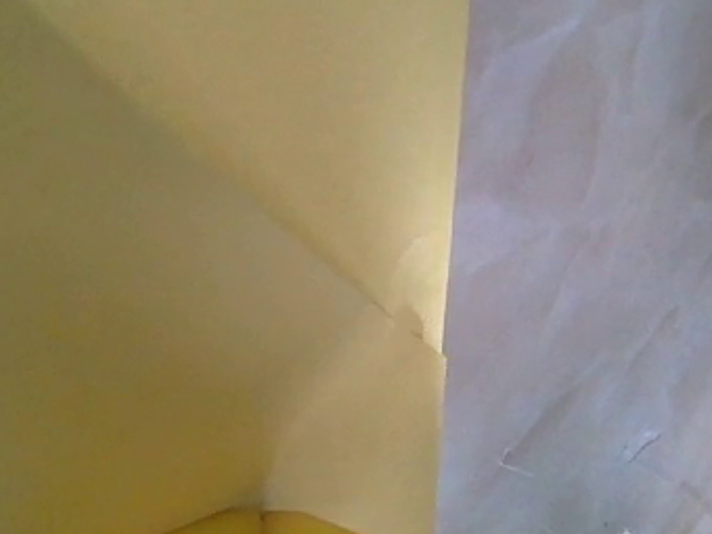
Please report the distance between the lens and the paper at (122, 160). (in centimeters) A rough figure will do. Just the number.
7
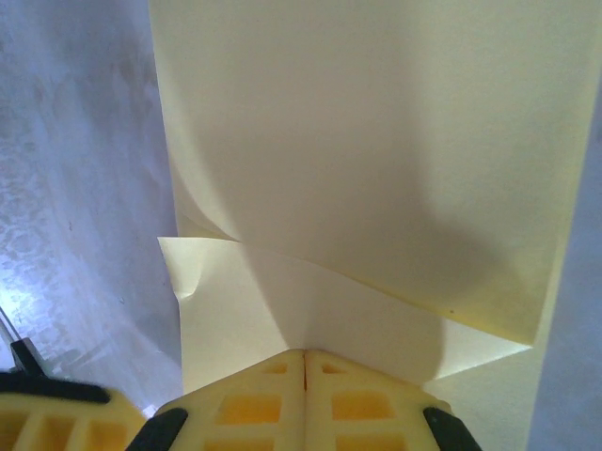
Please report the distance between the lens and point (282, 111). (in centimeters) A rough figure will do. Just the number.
8
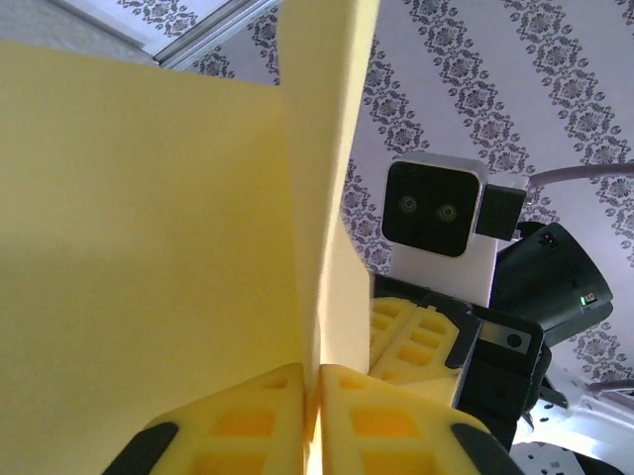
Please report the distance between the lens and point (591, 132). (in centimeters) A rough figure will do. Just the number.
62
